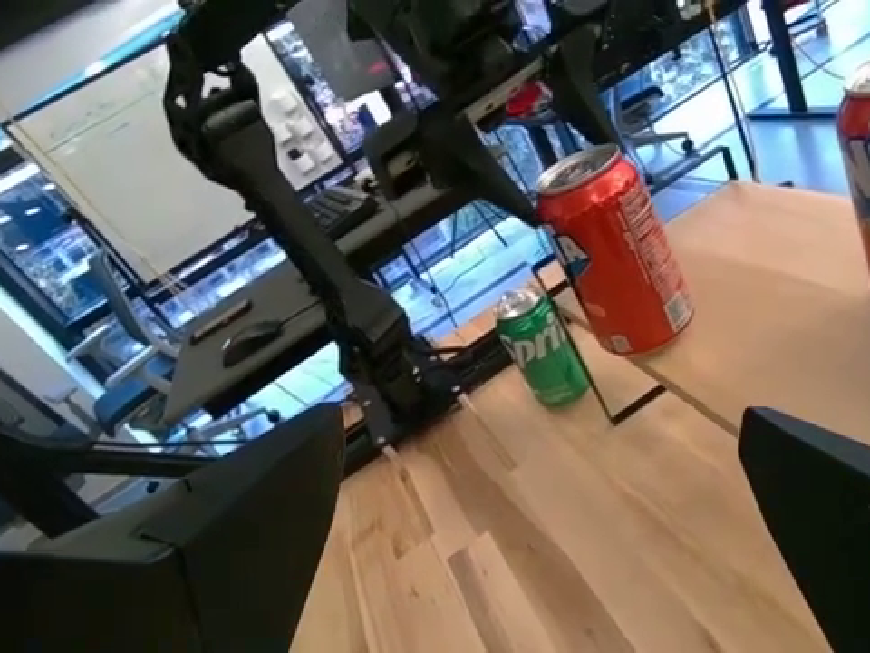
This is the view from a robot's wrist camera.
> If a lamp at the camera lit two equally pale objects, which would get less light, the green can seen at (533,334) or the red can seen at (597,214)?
the green can
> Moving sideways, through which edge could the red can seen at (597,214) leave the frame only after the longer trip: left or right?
left
